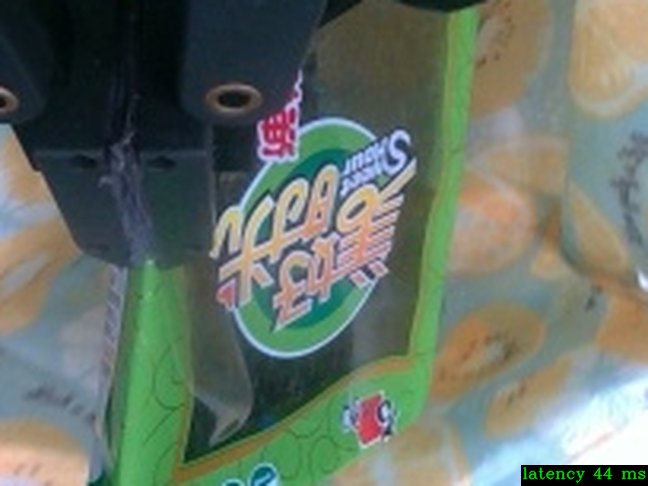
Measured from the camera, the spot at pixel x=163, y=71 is 7.6 centimeters away.
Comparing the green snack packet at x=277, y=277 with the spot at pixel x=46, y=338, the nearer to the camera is the green snack packet at x=277, y=277.
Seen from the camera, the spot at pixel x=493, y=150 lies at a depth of 22.8 centimeters.
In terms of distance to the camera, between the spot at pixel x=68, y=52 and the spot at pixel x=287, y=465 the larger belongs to the spot at pixel x=287, y=465.
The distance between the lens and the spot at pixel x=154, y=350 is 10.4 centimeters.
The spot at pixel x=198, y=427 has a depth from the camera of 11.9 centimeters.
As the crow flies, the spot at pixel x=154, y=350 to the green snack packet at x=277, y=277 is 3.4 centimeters.
